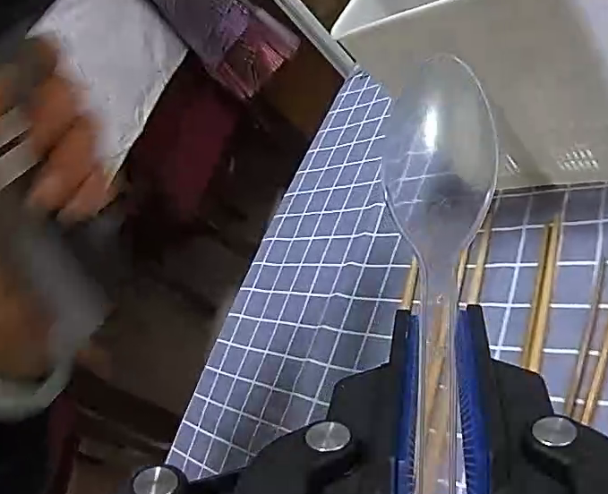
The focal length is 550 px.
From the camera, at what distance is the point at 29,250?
181 millimetres

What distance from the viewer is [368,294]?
0.40 meters

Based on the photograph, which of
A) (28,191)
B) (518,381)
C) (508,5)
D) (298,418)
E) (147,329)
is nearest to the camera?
(518,381)

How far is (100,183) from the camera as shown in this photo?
0.19 meters

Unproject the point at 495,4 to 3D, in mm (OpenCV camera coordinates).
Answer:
(83, -109, 219)

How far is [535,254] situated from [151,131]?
50.49 inches

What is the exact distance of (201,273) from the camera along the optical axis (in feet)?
6.80

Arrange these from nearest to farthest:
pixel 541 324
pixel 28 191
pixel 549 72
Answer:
pixel 28 191 < pixel 549 72 < pixel 541 324

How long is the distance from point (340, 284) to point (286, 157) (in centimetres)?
143.2

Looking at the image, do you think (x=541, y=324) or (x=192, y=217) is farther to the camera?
(x=192, y=217)

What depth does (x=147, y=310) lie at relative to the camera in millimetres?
2374

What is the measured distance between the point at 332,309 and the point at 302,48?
46.11 inches

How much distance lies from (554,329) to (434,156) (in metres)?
0.19

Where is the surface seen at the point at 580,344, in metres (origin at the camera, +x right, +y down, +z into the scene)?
(0.143, 0.054, 0.263)

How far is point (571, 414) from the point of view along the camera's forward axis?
246mm

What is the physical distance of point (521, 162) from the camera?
32.1cm

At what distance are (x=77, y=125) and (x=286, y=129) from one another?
5.118ft

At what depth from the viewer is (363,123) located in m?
0.54

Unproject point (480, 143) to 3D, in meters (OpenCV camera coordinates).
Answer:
(0.043, -0.025, 0.129)

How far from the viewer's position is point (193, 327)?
201.5cm

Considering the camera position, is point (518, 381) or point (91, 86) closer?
point (518, 381)

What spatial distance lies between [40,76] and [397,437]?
173 mm

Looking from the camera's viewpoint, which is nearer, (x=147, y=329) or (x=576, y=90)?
(x=576, y=90)
